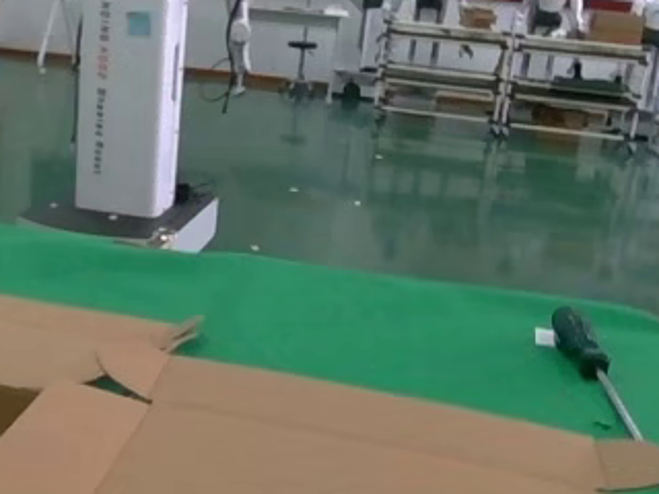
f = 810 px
1. At what distance from the camera does the white pillar at column 134, row 56 appear in cm?
241 cm.
2. Point column 147, row 390 and point column 95, row 173: which of them is farther from the lens?
Point column 95, row 173.
3. does point column 314, row 449 exceed 20 cm in distance from the camera
True or false?
True.
